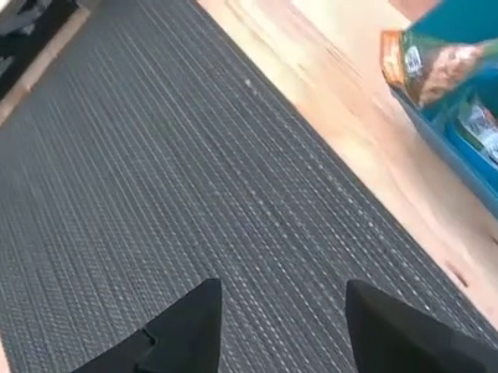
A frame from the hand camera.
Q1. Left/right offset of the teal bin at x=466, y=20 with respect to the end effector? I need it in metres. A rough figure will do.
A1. right: 0.10

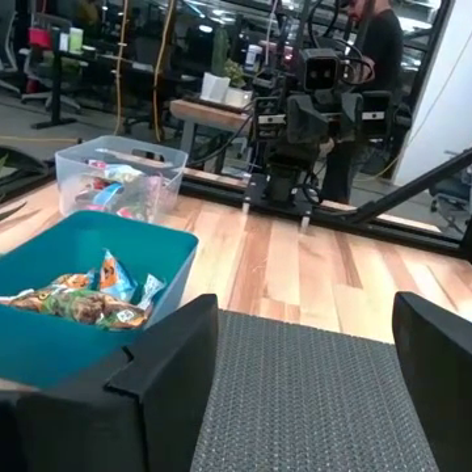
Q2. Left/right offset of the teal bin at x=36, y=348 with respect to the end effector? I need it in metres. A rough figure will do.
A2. left: 0.16

